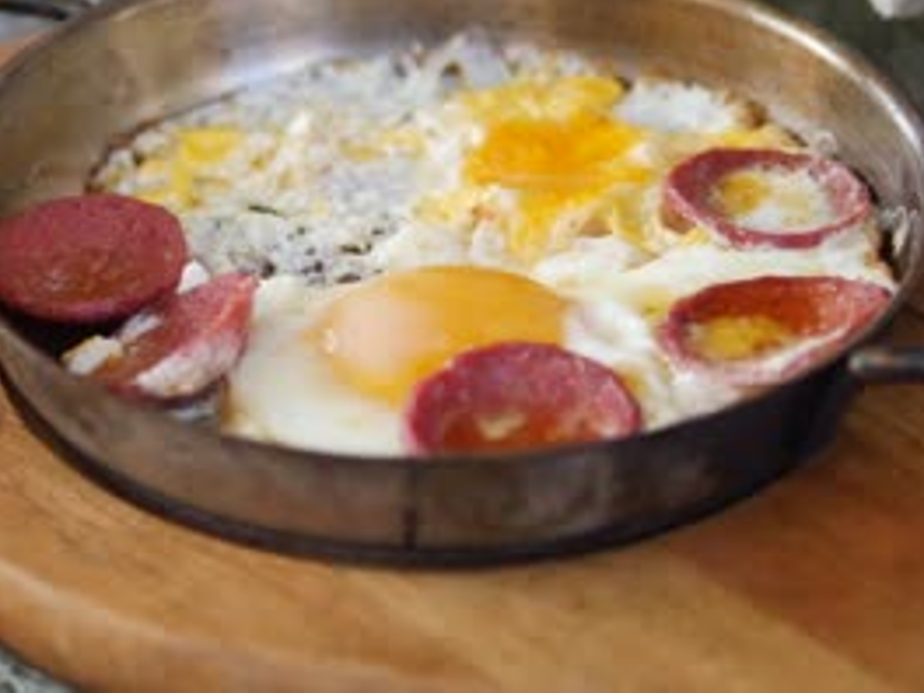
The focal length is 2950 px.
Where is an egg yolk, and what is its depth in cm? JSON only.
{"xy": [428, 323], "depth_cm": 48.2}
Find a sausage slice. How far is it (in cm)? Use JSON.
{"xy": [519, 400], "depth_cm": 46.4}
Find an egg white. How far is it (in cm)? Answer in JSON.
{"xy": [383, 218], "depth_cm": 53.5}
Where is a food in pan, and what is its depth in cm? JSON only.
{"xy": [474, 253], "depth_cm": 52.0}
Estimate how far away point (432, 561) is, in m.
0.45
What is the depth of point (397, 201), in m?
0.54
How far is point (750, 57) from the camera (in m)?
0.56
